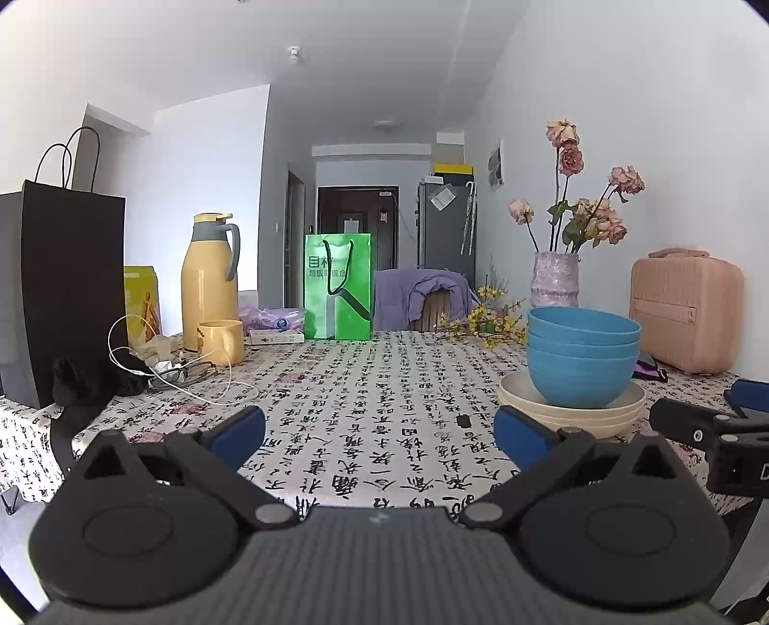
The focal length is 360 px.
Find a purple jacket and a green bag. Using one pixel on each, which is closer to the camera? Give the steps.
Purple jacket: at (402, 292), depth ≈ 155.1 cm
Green bag: at (337, 261), depth ≈ 88.0 cm
Depths: 88.0 < 155.1
Answer: green bag
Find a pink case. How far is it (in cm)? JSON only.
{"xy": [685, 293], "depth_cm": 51.4}
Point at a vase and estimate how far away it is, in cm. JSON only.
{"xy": [556, 272], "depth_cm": 81.5}
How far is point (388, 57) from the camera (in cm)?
234.5
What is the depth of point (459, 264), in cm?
337.2
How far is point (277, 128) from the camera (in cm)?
313.4
